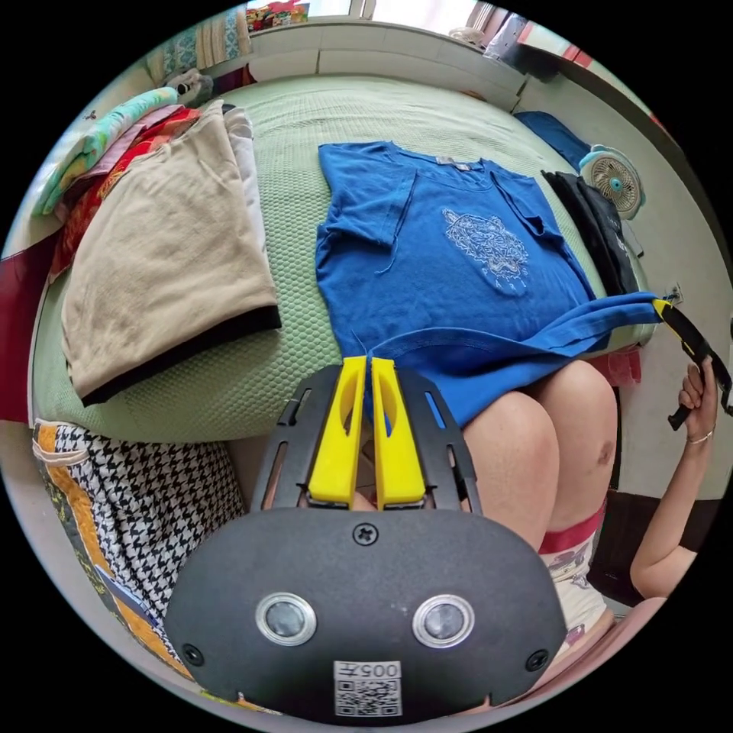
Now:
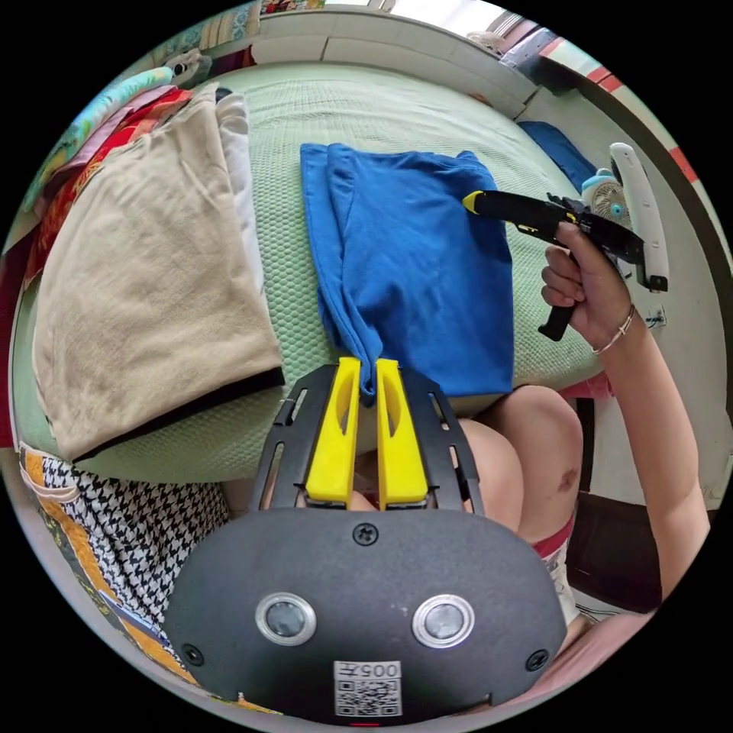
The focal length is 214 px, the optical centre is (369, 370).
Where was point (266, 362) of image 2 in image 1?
[262, 298]
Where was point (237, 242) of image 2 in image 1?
[244, 211]
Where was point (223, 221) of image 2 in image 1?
[233, 197]
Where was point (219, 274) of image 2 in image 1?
[229, 235]
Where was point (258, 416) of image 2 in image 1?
[256, 358]
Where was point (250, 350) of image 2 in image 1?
[249, 289]
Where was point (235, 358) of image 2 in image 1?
[236, 296]
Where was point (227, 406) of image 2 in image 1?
[229, 350]
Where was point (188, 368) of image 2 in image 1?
[197, 306]
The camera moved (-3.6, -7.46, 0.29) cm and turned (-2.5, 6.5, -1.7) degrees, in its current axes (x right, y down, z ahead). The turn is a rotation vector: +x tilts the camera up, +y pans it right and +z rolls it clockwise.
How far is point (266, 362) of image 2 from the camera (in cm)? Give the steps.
Match in image 1: (262, 298)
Lens distortion: too large to triangulate
Depth: about 16.9 cm
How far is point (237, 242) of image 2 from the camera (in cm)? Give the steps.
Match in image 1: (244, 211)
Lens distortion: too large to triangulate
Depth: about 14.8 cm
